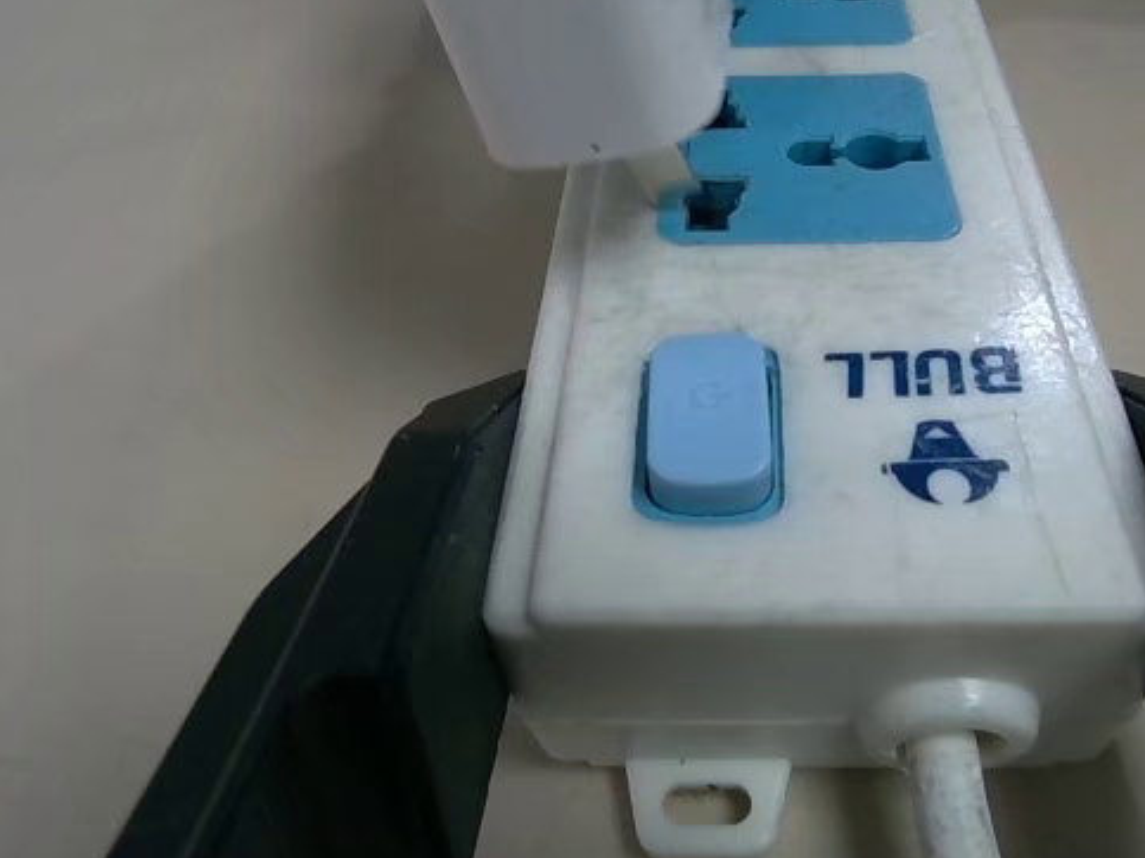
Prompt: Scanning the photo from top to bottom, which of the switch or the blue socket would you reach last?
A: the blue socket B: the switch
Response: B

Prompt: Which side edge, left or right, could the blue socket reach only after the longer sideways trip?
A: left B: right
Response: A

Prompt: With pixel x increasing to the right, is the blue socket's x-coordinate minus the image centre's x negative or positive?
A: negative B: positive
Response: B

